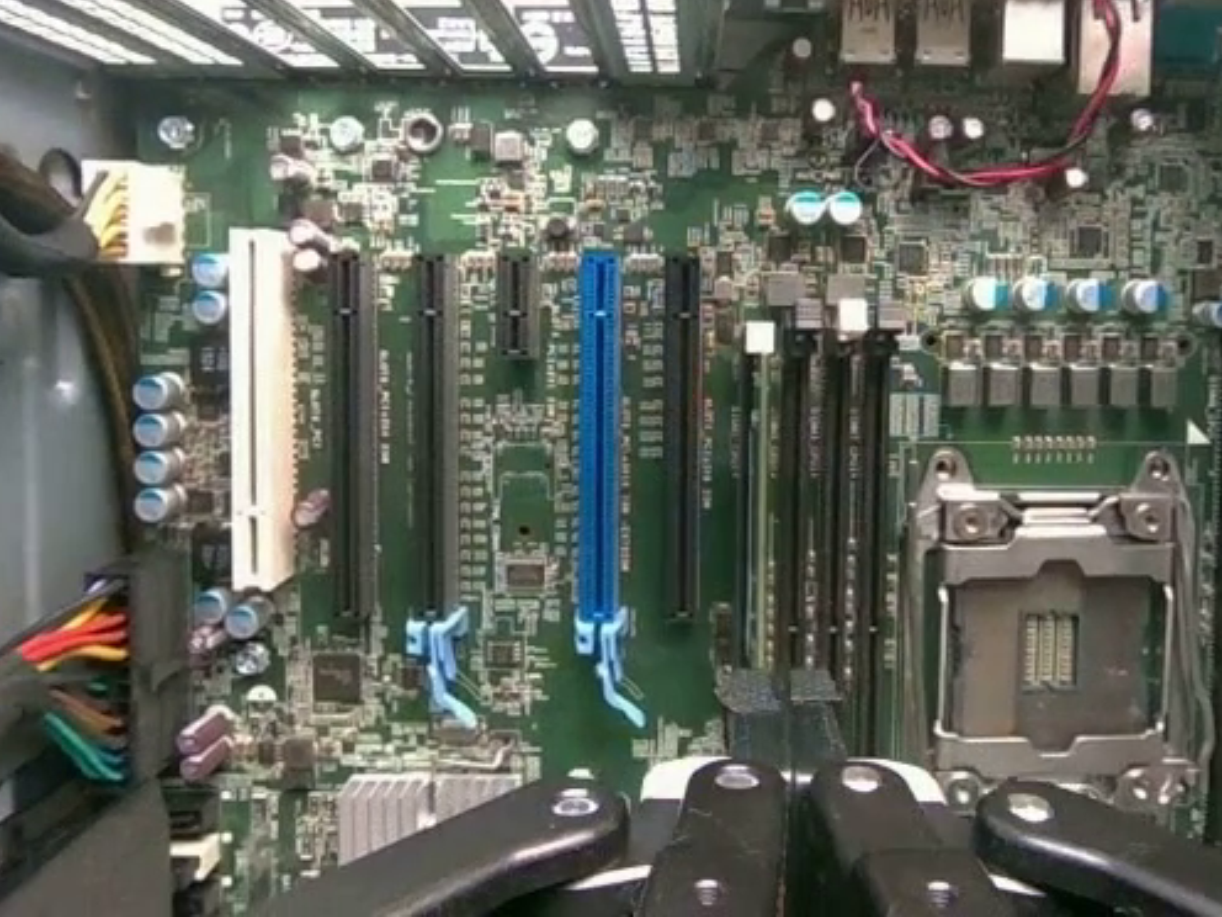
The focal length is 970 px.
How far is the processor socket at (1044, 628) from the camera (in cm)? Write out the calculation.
Real size ≈ 7.1 cm
Edge pixels: (925, 628), (1193, 628)
Size in pixels = 1193 − 925 = 268 px
Distance = focal length × real size ÷ size in pixels = 970 × 7.1 ÷ 268 = 25.7 cm
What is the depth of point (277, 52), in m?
0.218
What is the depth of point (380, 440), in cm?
24.4
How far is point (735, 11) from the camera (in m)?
0.229
